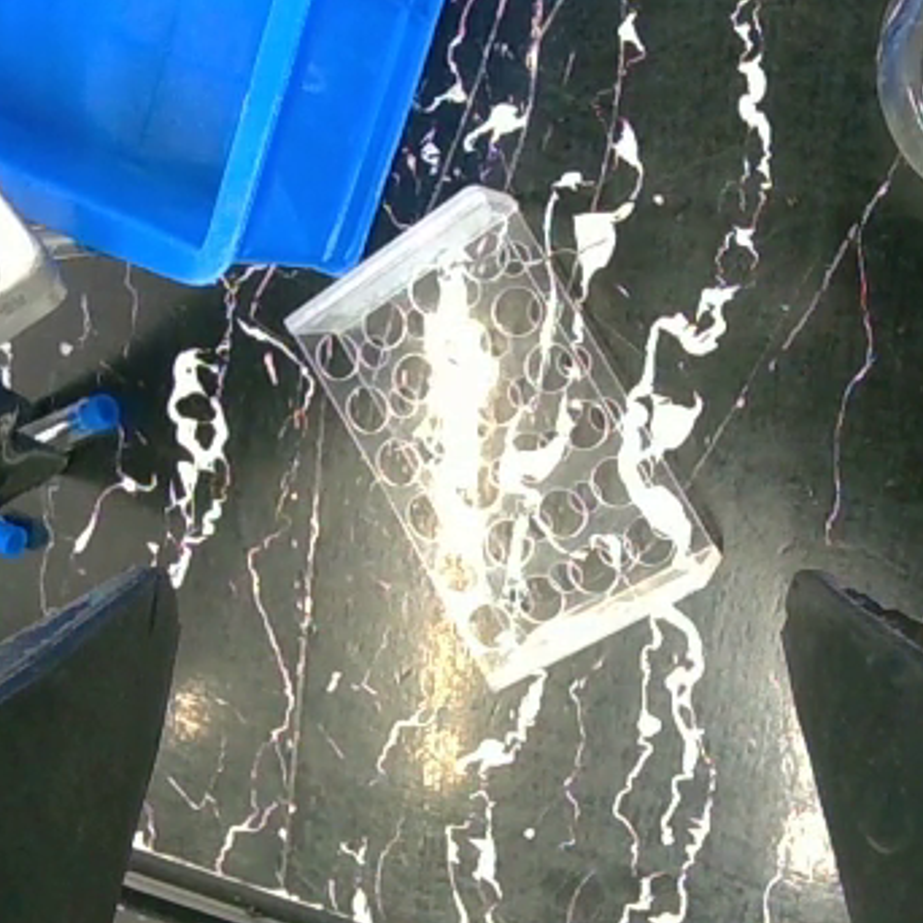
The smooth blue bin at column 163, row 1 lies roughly 300 millimeters from the fingertips.
